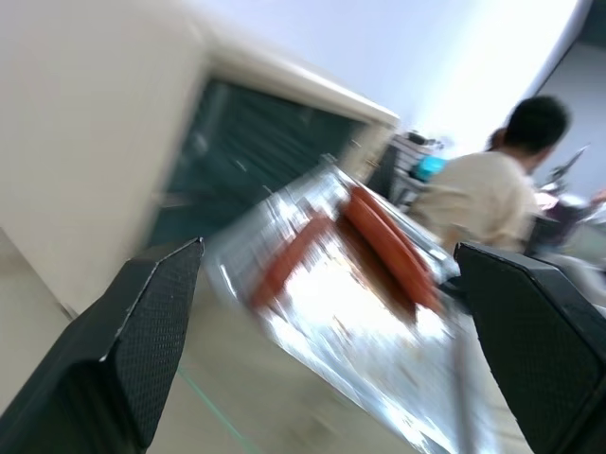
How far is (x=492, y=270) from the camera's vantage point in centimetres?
8.5

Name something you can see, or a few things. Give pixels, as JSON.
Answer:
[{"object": "person", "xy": [473, 199]}]

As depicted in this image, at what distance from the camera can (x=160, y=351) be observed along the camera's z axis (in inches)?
2.88

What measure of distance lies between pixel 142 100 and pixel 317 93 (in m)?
0.120

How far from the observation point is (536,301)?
71 millimetres

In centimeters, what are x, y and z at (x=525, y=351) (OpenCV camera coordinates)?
(4.3, 2.4, 7.2)

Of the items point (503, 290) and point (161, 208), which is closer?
point (503, 290)

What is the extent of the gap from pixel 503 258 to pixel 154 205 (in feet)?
0.563

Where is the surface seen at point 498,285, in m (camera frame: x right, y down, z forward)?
(0.044, 0.013, 0.083)

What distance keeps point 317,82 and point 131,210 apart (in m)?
0.143

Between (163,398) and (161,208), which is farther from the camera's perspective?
(161,208)

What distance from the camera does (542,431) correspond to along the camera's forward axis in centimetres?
6.7

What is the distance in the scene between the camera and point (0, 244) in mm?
266

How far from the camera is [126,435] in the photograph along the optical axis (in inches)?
2.54

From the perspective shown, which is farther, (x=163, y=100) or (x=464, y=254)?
(x=163, y=100)

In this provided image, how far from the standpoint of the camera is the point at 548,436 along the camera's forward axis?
0.066 m

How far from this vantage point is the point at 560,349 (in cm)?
6.4
